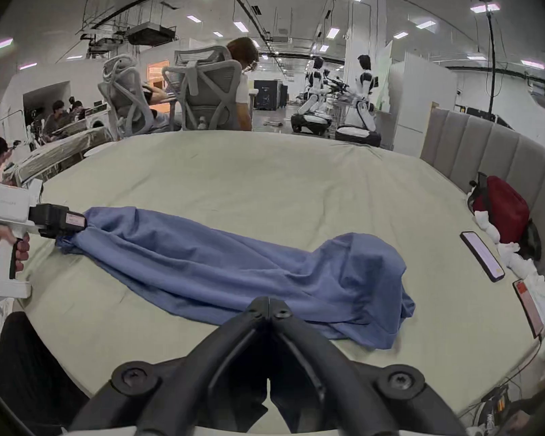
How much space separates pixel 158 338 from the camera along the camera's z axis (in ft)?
0.509

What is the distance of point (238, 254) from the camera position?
0.239 metres

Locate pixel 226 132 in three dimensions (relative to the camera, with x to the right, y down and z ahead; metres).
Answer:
(-0.255, -0.466, 0.968)

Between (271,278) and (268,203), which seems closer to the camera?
(271,278)

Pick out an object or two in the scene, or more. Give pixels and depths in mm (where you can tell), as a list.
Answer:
- red bag [502,208]
- shirt [228,267]: 227 mm
- padded headboard [509,151]

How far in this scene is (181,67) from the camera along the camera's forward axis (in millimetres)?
767

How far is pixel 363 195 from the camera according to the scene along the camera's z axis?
444 millimetres

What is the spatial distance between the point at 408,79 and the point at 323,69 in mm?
1668

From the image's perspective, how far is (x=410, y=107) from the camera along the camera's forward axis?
2.077 m

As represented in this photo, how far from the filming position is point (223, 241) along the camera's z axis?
0.247 m

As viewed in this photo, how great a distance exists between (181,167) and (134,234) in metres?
0.348

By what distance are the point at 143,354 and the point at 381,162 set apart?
917 mm

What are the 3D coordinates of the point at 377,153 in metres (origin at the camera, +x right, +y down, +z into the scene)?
(0.536, -0.328, 0.848)

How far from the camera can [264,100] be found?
6333 millimetres

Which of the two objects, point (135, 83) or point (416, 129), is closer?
point (135, 83)

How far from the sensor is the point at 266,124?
4055 mm
